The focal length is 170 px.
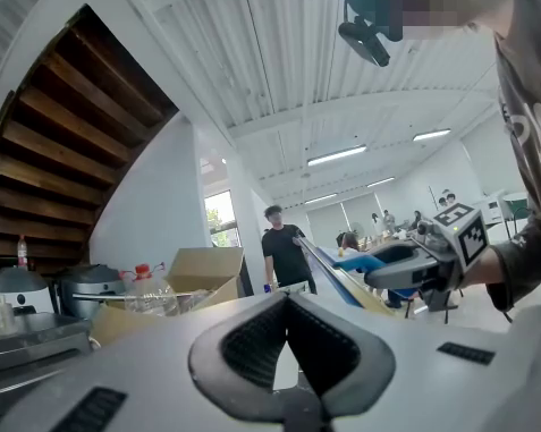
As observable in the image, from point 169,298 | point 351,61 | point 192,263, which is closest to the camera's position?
point 169,298

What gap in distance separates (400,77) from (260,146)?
7.871 feet

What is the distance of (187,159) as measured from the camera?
1488 mm

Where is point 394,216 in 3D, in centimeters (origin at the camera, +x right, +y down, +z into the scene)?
(357.3, 2.5, 426.8)

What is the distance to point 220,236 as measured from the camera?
5.84m

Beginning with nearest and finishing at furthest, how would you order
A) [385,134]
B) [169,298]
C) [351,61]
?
[169,298], [351,61], [385,134]

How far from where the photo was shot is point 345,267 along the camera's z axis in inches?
8.02

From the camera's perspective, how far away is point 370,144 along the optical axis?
331.1 cm

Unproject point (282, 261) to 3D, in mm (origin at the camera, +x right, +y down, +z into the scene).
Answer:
(146, 546, 2016)

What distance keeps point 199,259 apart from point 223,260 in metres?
0.20

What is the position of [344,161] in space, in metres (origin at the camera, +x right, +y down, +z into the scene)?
(1.707, -1.269, 3.655)

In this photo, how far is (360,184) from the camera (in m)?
4.06

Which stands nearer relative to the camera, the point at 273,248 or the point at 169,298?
the point at 169,298

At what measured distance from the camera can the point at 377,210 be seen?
4.38 meters

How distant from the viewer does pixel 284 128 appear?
2.18 meters

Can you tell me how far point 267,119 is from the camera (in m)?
2.08

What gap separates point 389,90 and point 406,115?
984 millimetres

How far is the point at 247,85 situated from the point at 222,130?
584 mm

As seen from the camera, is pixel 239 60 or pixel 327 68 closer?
pixel 239 60

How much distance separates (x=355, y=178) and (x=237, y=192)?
128.59 inches

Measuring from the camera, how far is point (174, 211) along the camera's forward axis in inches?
55.80

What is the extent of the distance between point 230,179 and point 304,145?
1343 millimetres
